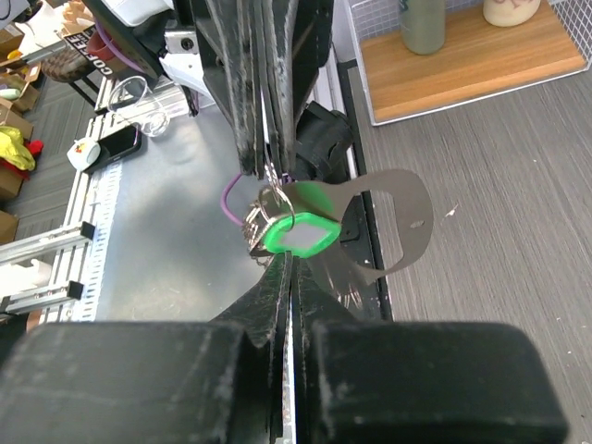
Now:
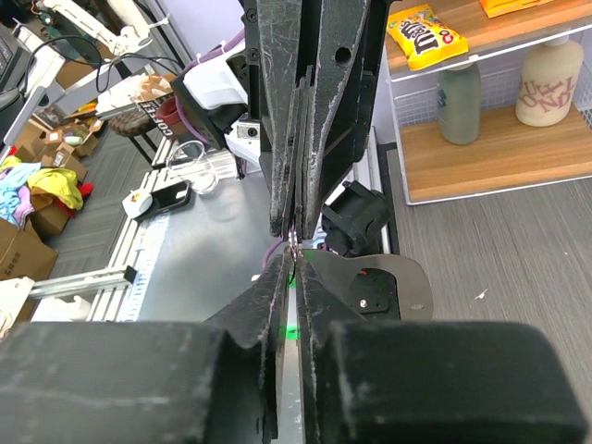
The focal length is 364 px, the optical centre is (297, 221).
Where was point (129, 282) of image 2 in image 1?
[88, 239]
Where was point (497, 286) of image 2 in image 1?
[467, 201]
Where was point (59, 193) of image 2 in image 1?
[5, 154]
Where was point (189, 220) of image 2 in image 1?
[143, 166]
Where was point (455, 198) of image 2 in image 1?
[422, 114]
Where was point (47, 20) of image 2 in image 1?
out of view
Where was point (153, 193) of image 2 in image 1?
[100, 141]
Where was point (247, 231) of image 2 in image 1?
[207, 171]
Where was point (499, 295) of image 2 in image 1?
[469, 210]
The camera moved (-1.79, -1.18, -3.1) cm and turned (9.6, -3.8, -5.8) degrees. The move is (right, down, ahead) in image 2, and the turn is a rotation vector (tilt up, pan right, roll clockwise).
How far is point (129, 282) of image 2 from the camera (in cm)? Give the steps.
Same point in image 1: (88, 239)
Lens distortion: small
Corrected for the turn = (88, 239) rotated by (-9.6, 3.8, 5.8) degrees = (112, 280)
Shift in x = 112 − 129 = -17 px
Pixels from centre = 112 − 297 = -185 px
Depth = (focal length × move right − pixels from centre × move ahead) / shift = (364 × (-1.79) − (-185) × (-3.1)) / (-17) = (-651.56 − 573.5) / (-17) = -1225.06 / (-17) = 72.1 cm
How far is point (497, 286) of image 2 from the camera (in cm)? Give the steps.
Same point in image 1: (467, 201)
Lens distortion: small
Corrected for the turn = (467, 201) rotated by (-9.6, 3.8, 5.8) degrees = (497, 282)
Shift in y = 282 − 286 = -4 px, too small to triangulate
Estimated depth ≈ 48.6 cm
